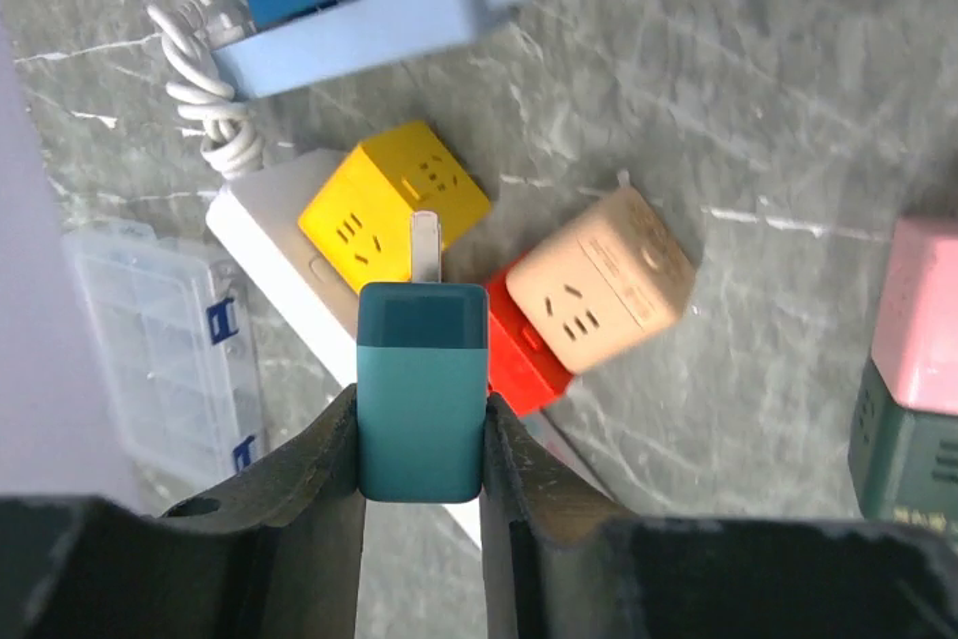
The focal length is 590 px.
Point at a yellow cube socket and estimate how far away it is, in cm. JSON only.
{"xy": [392, 205], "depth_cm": 26.0}
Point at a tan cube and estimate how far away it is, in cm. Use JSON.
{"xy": [600, 279], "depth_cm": 23.7}
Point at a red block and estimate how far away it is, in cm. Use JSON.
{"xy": [528, 361], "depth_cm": 26.3}
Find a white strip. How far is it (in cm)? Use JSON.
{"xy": [274, 252], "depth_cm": 28.4}
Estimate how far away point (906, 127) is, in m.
0.22
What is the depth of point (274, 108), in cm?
34.5
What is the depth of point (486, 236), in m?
0.32
